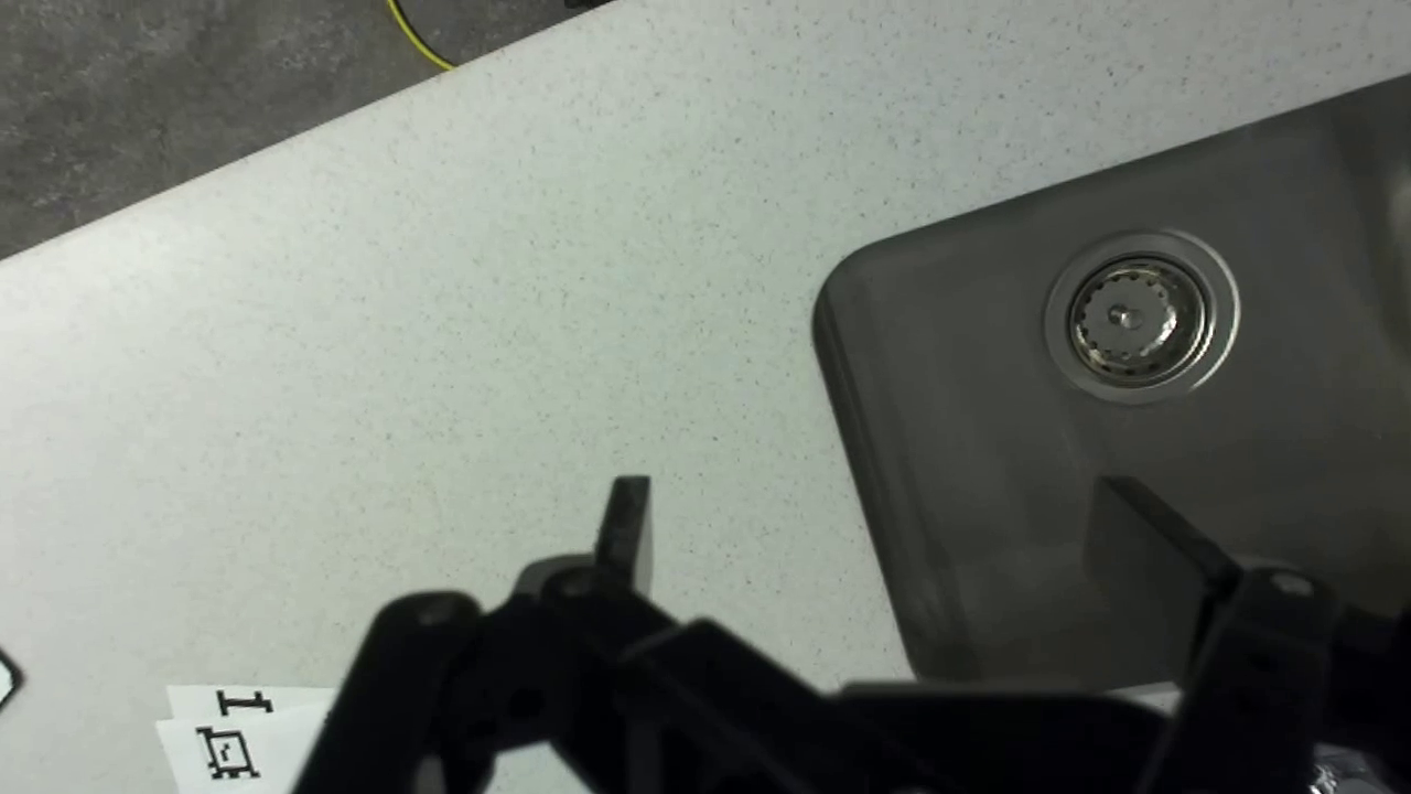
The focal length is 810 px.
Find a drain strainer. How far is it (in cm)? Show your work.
Location: (1143, 301)
Edge pixels: (1141, 232), (1141, 401)
Apparent size = 401 - 232 = 169 px
Real size ≈ 11.3 cm
Depth = focal length * real size / apparent size = 810 * 11.3 / 169 = 54.2 cm
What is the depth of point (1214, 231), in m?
0.51
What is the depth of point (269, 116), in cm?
147.2
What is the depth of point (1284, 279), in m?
0.51
